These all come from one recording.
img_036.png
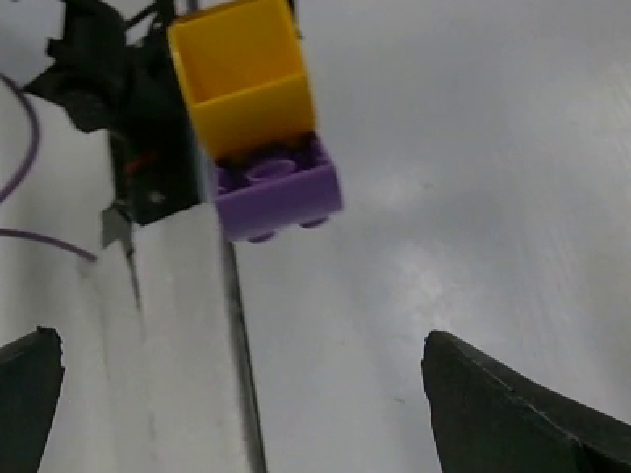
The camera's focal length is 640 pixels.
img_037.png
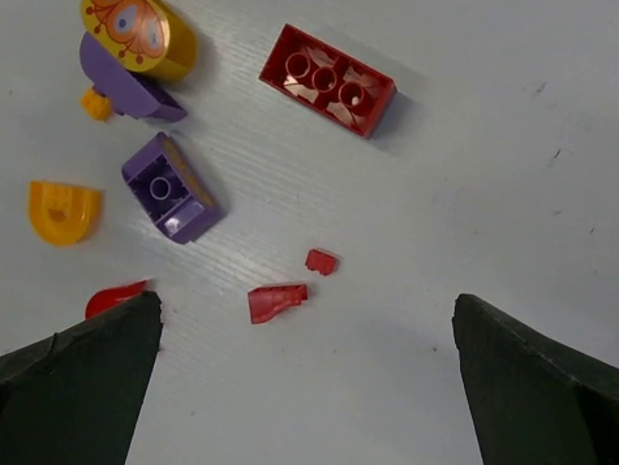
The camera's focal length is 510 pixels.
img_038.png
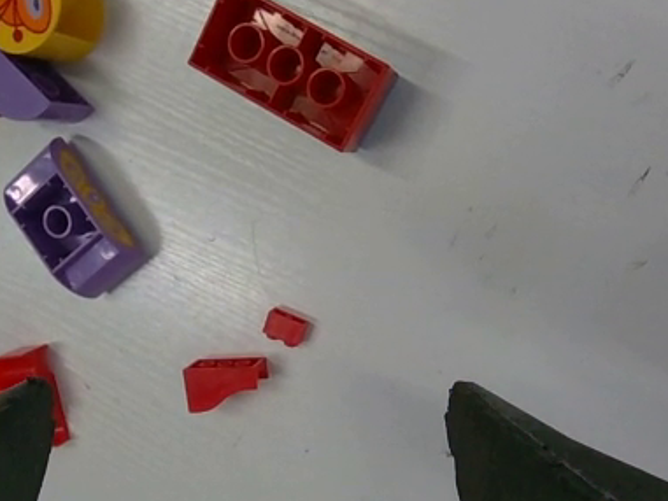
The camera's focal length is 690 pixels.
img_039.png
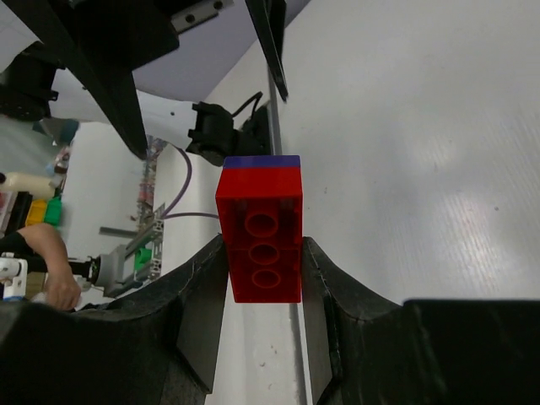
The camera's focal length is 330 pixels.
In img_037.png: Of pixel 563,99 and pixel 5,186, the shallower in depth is pixel 563,99.
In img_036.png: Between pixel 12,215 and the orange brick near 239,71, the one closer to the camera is the orange brick near 239,71.
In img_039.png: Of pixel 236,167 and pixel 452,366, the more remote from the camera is pixel 236,167.
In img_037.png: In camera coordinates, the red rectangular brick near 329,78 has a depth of 27.0cm.
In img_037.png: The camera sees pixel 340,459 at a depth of 30.9cm.
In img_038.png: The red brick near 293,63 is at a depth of 24.7cm.
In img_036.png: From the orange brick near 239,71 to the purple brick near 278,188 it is 3.8cm.
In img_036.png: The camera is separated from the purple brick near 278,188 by 15.7cm.
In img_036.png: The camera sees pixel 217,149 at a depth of 17.2cm.
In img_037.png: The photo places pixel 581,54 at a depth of 25.8cm.
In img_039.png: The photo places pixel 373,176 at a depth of 42.1cm.
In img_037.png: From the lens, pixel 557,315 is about 27.1cm away.
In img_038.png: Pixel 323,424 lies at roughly 28.3cm from the camera.
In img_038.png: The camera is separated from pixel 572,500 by 8.7cm.
